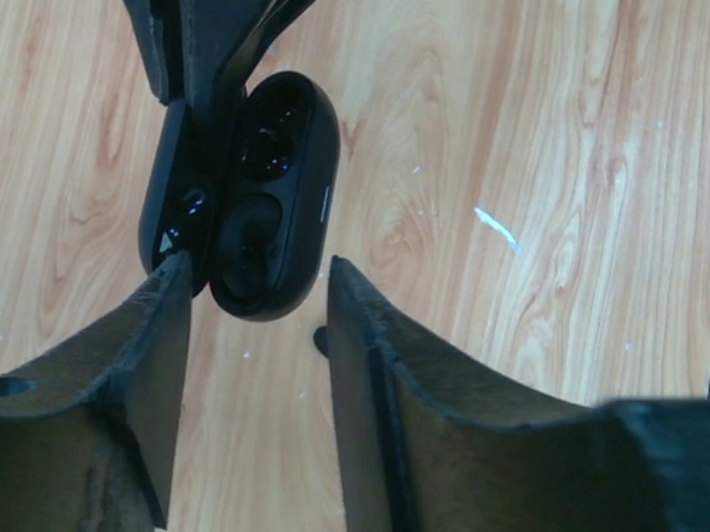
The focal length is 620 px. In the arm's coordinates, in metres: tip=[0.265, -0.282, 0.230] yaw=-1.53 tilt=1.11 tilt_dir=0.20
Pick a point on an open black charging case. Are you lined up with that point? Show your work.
Open black charging case: pixel (265, 204)
Spot straight below the gripper: (264, 269)
Gap right in the picture ≈ 0.001 m
Gap up in the picture ≈ 0.016 m
Picture right, in the arm's axes = (cos(yaw), sin(yaw)) = (cos(-1.53), sin(-1.53)) = (0.041, -0.999)
Picture up, in the arm's axes = (-sin(yaw), cos(yaw)) = (0.999, 0.041)
Move = gap right · picture right + gap up · picture up = 0.001 · (0.041, -0.999) + 0.016 · (0.999, 0.041) = (0.016, 0.000) m
New position = tip + move = (0.265, -0.282) + (0.016, 0.000) = (0.281, -0.282) m
Distance to move = √(0.016² + 0.000²) = 0.016 m
Lined up (within 0.02 m)? 0.016 < 0.02, so yes
